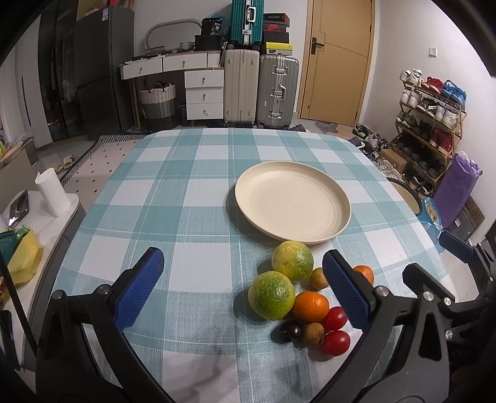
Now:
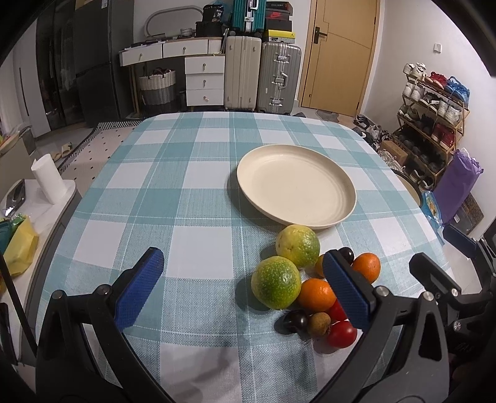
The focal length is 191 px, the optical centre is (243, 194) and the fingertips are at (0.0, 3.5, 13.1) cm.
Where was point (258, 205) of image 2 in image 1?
[255, 223]
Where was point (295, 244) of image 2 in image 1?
[289, 260]
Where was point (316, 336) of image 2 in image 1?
[310, 345]
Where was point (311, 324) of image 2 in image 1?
[305, 333]
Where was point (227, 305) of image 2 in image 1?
[226, 317]
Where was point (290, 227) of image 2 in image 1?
[285, 243]
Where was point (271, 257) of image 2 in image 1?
[267, 272]
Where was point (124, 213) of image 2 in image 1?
[127, 229]
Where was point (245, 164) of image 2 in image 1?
[243, 182]
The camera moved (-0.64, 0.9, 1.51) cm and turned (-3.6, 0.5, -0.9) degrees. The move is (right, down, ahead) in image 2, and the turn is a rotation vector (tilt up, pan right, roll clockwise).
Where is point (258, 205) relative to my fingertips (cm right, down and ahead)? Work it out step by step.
Same point in image 1: (255, 223)
Lens distortion: small
With the camera's turn undone = (255, 223) rotated by (3.6, -0.5, 0.9) degrees = (253, 211)
Disparity in y = 211 - 205 = 6 px, too small to triangulate
Depth by eye ~ 27.3 cm
Right of the camera = (x - centre x) * depth / focal length = (258 - 243) * 27.3 / 191 = 2.1 cm
Down from the camera = (y - centre y) * depth / focal length = (205 - 194) * 27.3 / 191 = 1.6 cm
Offset = (right, down, depth) - fingertips = (2.1, 1.6, 27.3) - (0.0, 3.5, 13.1) = (2.1, -1.9, 14.2) cm
Would closing now pinch that exact spot? no
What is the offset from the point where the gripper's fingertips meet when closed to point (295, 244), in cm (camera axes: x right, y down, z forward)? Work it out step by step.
Same point in image 1: (289, 260)
Lens distortion: too large to triangulate
Depth by eye ~ 20.8 cm
Right of the camera ~ 6.0 cm
Down from the camera ~ 5.7 cm
Offset = (right, down, depth) - fingertips = (6.0, 5.7, 20.8) - (0.0, 3.5, 13.1) = (6.0, 2.2, 7.7) cm
Would closing now pinch that exact spot? no
